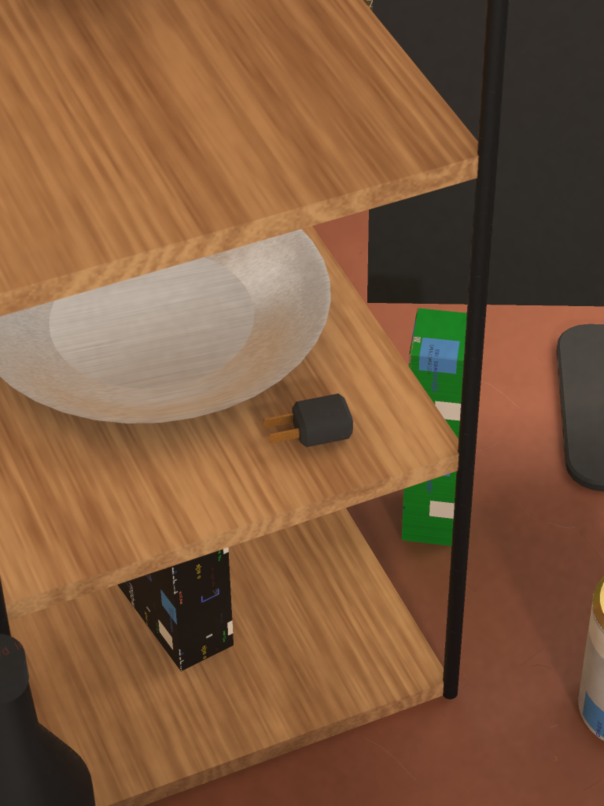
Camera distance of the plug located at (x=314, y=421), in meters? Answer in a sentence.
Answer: Seen from the camera, the plug located at (x=314, y=421) lies at a depth of 1.16 m.
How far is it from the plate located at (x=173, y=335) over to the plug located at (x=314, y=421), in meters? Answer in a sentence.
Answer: The Euclidean distance from the plate located at (x=173, y=335) to the plug located at (x=314, y=421) measures 0.12 m.
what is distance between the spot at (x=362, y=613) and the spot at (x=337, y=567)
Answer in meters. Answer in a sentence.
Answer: The spot at (x=362, y=613) and the spot at (x=337, y=567) sit about 0.04 m from each other.
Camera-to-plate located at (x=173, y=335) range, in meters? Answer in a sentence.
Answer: The camera's distance to the plate located at (x=173, y=335) comes out to 1.23 m.
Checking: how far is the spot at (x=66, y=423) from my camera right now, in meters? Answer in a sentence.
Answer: The estimated depth of the spot at (x=66, y=423) from the camera is 1.18 m.
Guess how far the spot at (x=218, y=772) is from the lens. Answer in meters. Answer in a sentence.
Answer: The spot at (x=218, y=772) appears at a camera distance of 1.28 m.
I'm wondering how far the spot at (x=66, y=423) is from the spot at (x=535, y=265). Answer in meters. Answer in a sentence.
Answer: The distance of the spot at (x=535, y=265) from the spot at (x=66, y=423) is about 0.39 m.
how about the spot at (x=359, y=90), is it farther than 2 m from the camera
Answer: no
